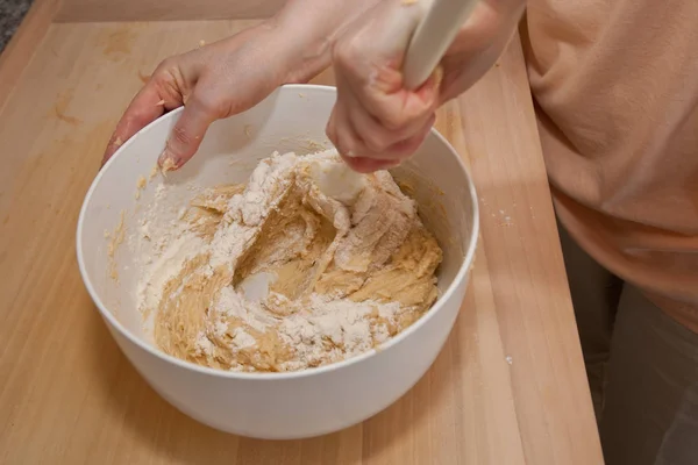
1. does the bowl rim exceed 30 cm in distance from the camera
yep
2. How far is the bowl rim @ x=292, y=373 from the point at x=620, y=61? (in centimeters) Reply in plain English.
The distance separating the bowl rim @ x=292, y=373 and the point at x=620, y=61 is roughly 38.9 cm.
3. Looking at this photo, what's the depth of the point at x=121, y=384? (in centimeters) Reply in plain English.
The point at x=121, y=384 is at a depth of 75.5 cm.
